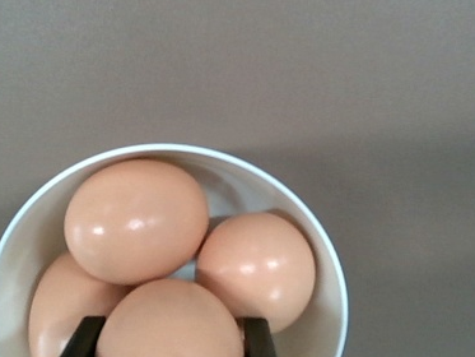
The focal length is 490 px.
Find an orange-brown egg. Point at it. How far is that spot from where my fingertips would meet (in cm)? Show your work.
Where the fingertips would meet: at (176, 344), depth ≈ 16.4 cm
Orange-brown egg: at (255, 259), depth ≈ 16.0 cm
Forward = object depth - fingertip depth = 16.0 - 16.4 = -0.4 cm
Right of the fingertips ≈ 2.6 cm
Down from the fingertips ≈ -2.9 cm
Total distance = √(forward² + right² + down²) = √((-0.4)² + 2.6² + (-2.9)²) = 3.9 cm
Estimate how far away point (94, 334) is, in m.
0.14
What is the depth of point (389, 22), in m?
0.19
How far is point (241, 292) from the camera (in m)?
0.16
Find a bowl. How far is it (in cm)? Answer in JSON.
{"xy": [238, 188], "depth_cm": 18.9}
